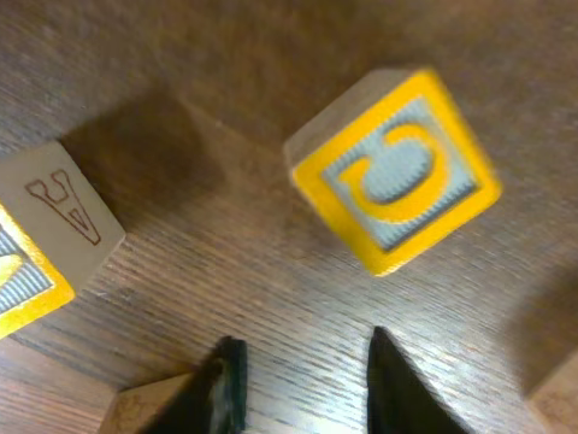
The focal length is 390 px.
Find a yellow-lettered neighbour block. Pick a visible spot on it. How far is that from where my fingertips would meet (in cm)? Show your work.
Where the fingertips would meet: at (289, 356), depth ≈ 9.5 cm
Yellow-lettered neighbour block: at (395, 180), depth ≈ 7.3 cm
Forward = object depth - fingertip depth = 7.3 - 9.5 = -2.2 cm
Right of the fingertips ≈ 2.0 cm
Down from the fingertips ≈ -4.1 cm
Total distance = √(forward² + right² + down²) = √((-2.2)² + 2.0² + (-4.1)²) = 5.1 cm
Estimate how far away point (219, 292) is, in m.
0.113
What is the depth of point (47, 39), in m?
0.088
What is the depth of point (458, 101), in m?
0.098
